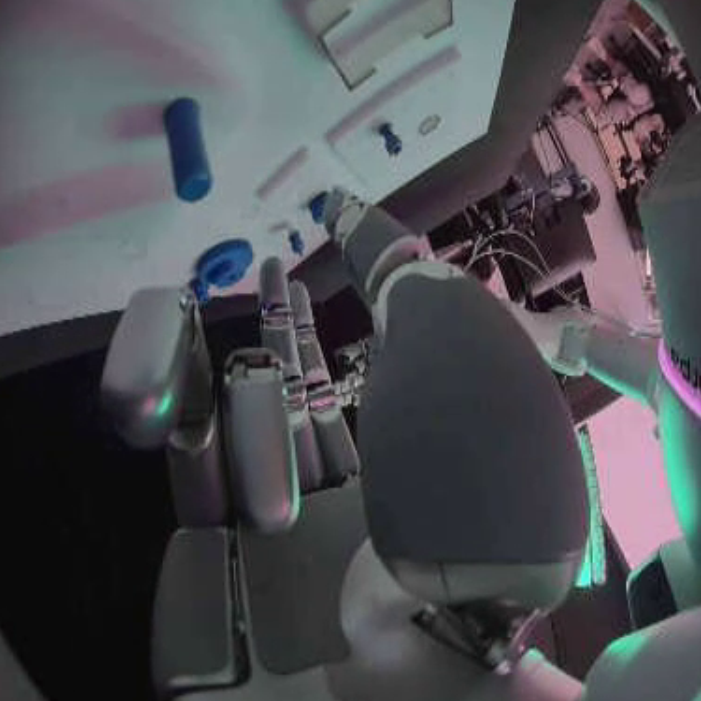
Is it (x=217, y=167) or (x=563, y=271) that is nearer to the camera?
(x=217, y=167)

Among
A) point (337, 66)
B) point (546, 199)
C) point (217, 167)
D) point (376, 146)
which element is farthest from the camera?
point (546, 199)

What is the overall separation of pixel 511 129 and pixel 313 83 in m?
0.317

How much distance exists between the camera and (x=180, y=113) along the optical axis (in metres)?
0.077

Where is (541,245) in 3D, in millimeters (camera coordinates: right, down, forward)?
(1149, -502, 1198)

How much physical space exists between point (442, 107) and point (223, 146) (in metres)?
0.178

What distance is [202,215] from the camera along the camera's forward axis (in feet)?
0.543

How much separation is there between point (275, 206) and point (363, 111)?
0.103m

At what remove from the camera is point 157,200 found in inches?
4.92

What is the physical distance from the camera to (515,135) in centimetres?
27.9

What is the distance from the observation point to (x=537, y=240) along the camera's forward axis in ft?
3.971

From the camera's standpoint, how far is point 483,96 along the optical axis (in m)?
0.172

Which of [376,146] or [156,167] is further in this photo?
[376,146]

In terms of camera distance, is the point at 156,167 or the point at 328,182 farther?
the point at 328,182

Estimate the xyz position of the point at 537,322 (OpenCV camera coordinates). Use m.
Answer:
(0.403, -0.046, 0.450)

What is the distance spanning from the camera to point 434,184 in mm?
348

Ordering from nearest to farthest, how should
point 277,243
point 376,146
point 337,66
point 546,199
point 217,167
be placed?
point 337,66, point 217,167, point 376,146, point 277,243, point 546,199

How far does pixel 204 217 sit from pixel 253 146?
0.064m

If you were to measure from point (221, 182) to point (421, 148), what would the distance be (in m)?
0.197

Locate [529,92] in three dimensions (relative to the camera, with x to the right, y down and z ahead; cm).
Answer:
(20.4, -23.8, 18.2)

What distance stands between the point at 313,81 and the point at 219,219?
11.7 cm

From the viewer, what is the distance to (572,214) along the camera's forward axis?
102.4 centimetres

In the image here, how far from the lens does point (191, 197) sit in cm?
8.5
